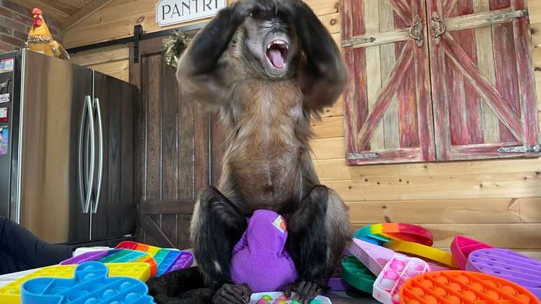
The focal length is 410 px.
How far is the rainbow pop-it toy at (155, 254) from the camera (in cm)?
138.4
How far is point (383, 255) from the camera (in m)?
1.128
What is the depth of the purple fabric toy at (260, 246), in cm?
105.5
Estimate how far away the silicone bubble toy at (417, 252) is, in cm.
122.1
